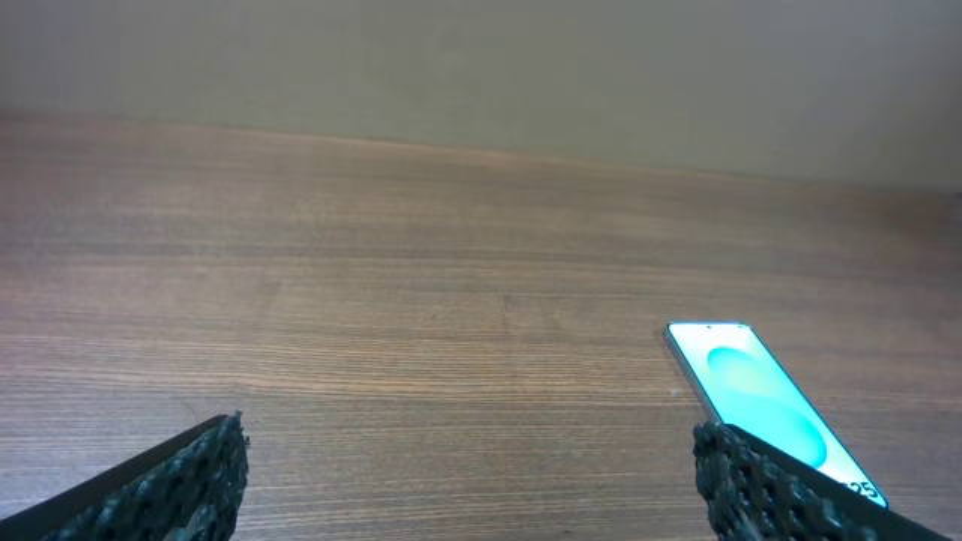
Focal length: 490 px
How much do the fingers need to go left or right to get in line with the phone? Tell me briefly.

Approximately 17.4 centimetres right.

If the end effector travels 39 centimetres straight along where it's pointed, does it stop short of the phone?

no

